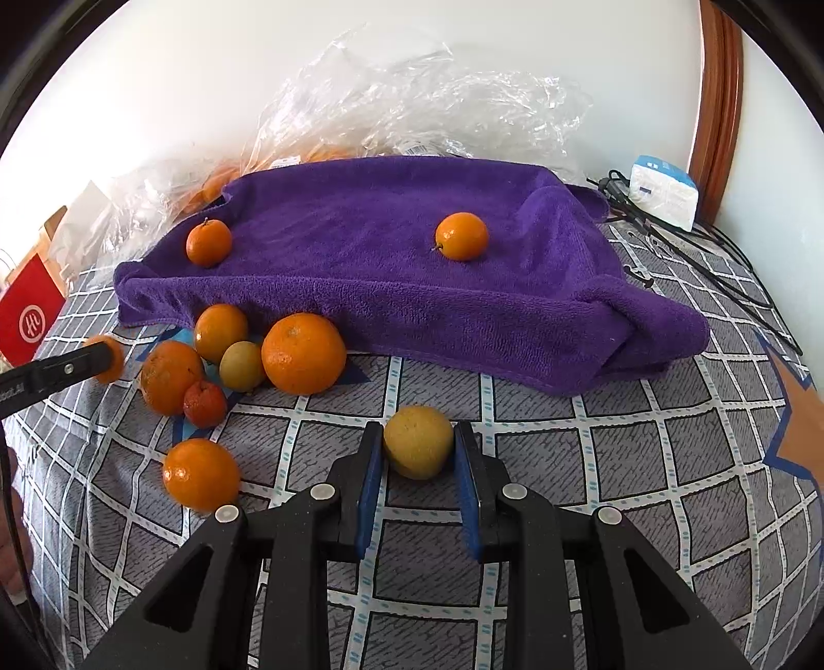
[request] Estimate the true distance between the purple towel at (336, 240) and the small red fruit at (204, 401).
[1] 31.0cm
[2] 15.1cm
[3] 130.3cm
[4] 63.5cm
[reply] [2] 15.1cm
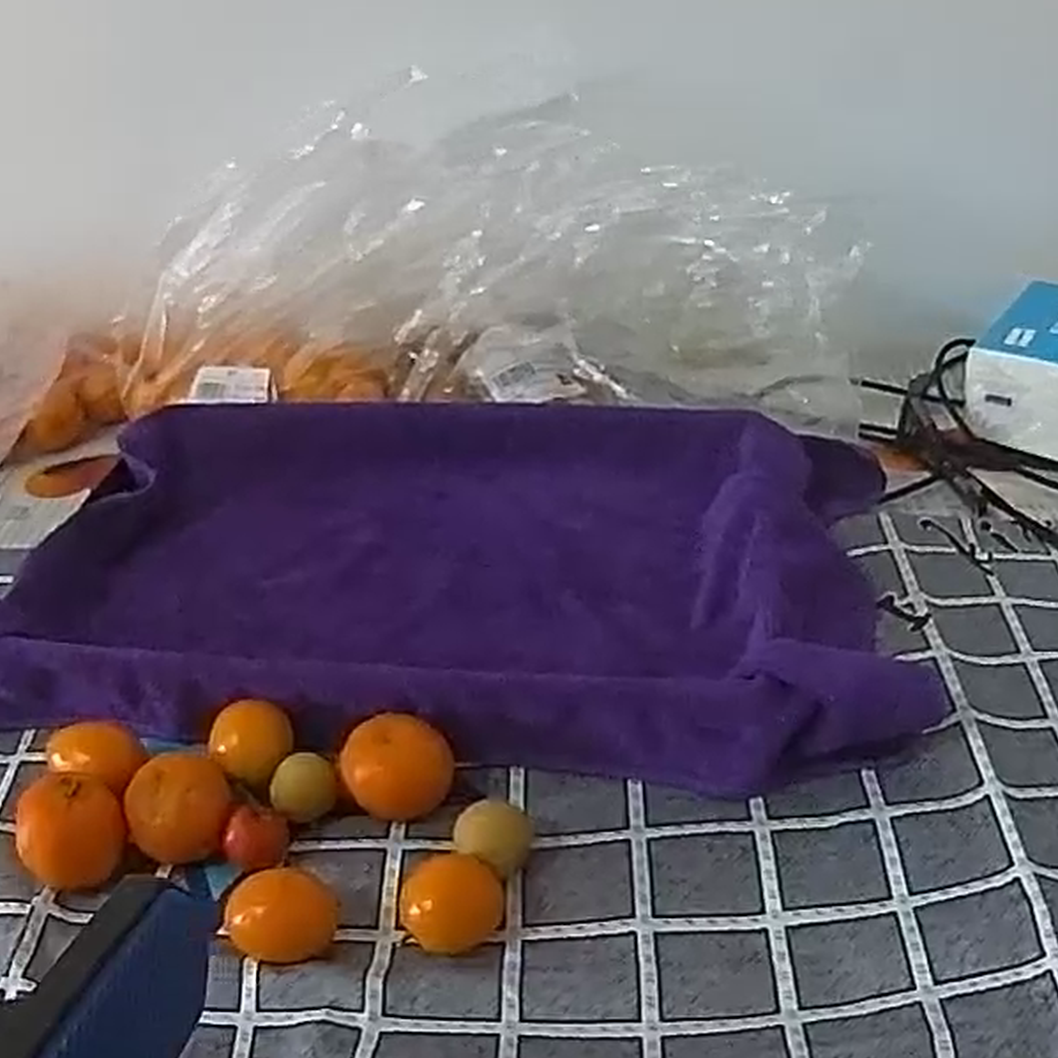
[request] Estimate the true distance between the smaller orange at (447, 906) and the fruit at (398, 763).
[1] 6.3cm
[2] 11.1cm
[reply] [1] 6.3cm
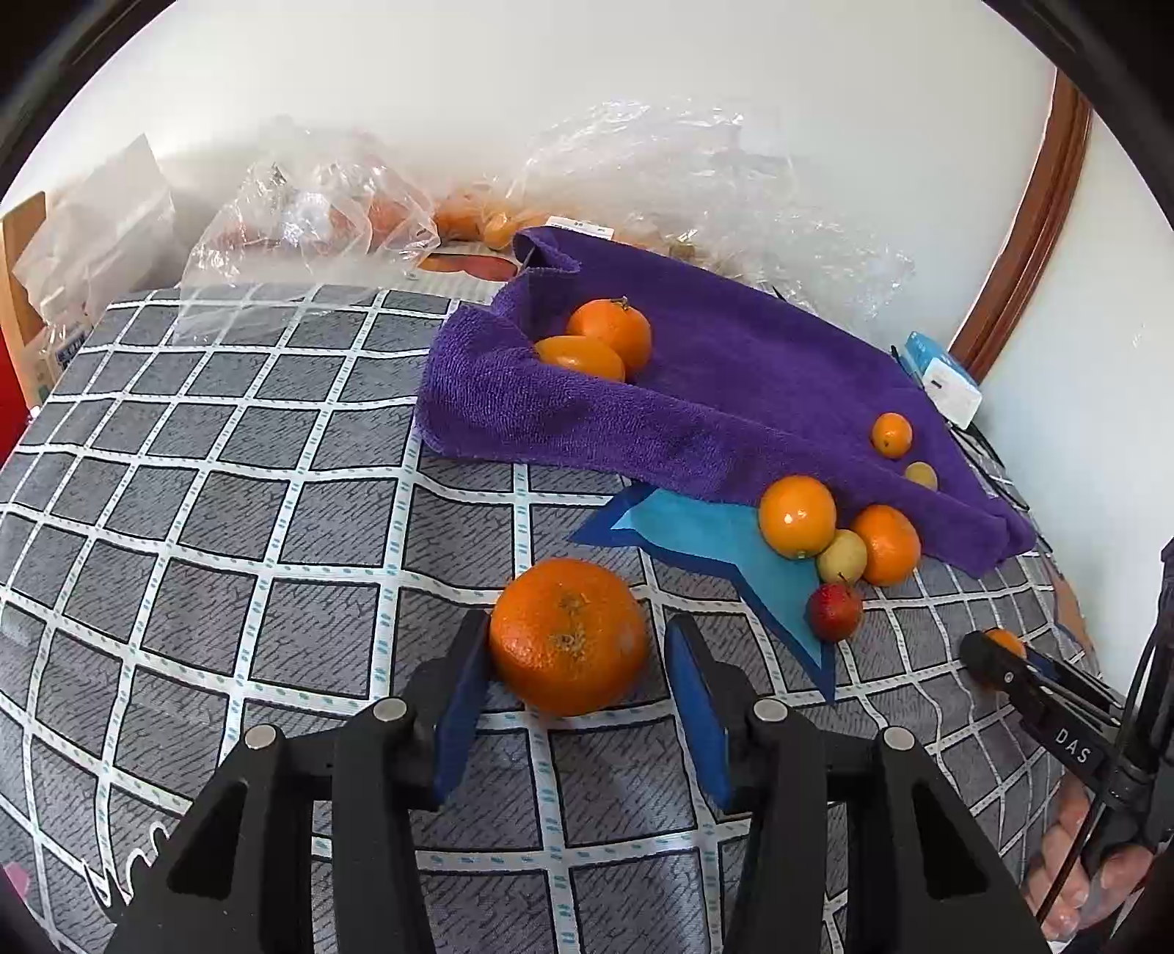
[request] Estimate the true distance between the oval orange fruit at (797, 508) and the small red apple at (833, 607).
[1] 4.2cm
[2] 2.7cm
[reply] [1] 4.2cm
